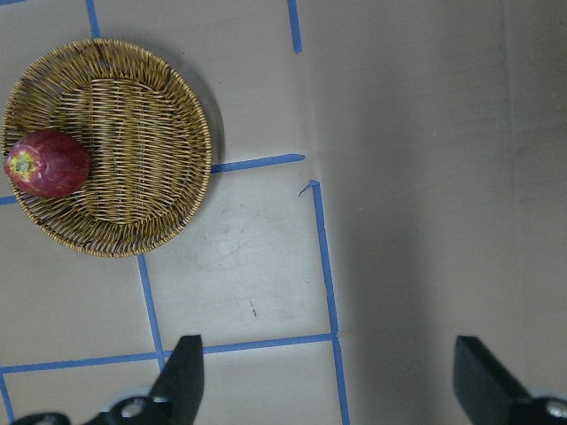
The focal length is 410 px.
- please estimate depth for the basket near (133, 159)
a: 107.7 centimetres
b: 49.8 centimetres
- b
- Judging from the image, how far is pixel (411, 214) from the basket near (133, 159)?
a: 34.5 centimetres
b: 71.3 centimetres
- a
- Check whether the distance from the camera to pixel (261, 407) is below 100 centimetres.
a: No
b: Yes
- b
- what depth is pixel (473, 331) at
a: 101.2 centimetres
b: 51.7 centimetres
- b
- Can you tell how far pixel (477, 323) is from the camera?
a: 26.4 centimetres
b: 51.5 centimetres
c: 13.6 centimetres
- b
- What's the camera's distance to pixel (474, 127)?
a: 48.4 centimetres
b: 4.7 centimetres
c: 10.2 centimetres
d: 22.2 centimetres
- a
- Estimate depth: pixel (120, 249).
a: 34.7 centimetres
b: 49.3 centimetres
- b
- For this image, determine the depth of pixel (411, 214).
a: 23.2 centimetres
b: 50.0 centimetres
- b
